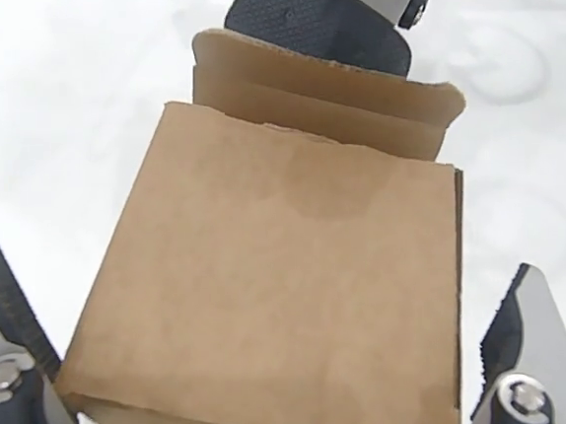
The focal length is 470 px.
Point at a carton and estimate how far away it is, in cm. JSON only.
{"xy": [283, 311], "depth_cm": 10.1}
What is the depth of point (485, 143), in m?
0.25
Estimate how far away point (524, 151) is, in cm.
24.7
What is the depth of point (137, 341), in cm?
9.2
